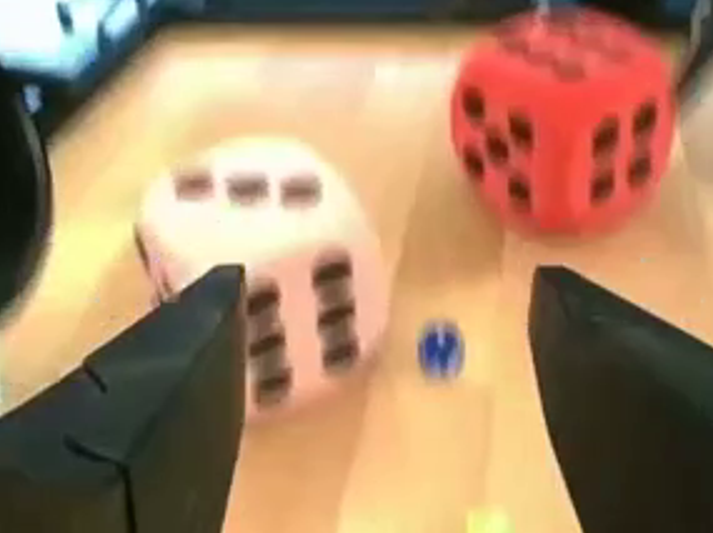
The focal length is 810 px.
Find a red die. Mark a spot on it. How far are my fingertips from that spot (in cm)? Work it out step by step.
Where the fingertips would meet: at (382, 303), depth ≈ 11.0 cm
Red die: at (564, 81), depth ≈ 35.6 cm
Ahead = object depth − fingertip depth = 35.6 − 11.0 = 24.6 cm
Right of the fingertips ≈ 10.3 cm
Down from the fingertips ≈ -5.4 cm
Straight-line distance = √(ahead² + right² + down²) = √(24.6² + 10.3² + (-5.4)²) = 27.2 cm
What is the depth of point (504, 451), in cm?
28.9
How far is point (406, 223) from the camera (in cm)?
41.6
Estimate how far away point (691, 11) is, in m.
0.574
